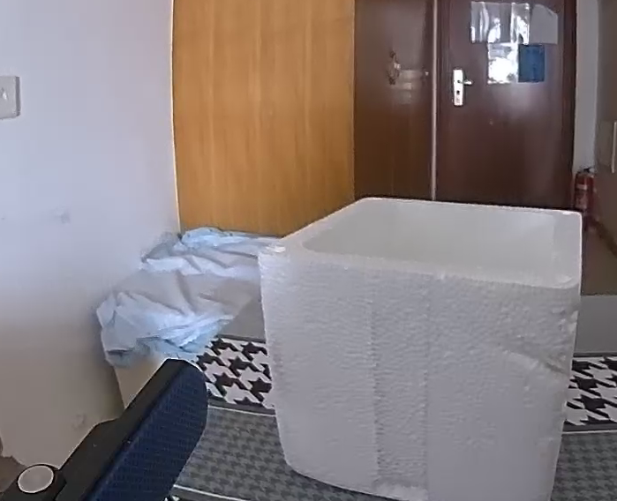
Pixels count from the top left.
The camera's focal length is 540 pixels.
(1) depth check: pixel (214, 497) beyond pixel (438, 179)?
Solution: No.
(2) Would pixel (110, 118) be more than 0.6 meters from the camera in this shot?
Solution: Yes.
(3) In this picture, how far from the camera is pixel (613, 186)? Use a full sentence.
Solution: The z-distance from the camera to pixel (613, 186) is 2.99 meters.
(4) How far back from the lens is pixel (128, 346)? Use a full sentence.
Solution: Looking through the camera, pixel (128, 346) is about 1.26 meters away.
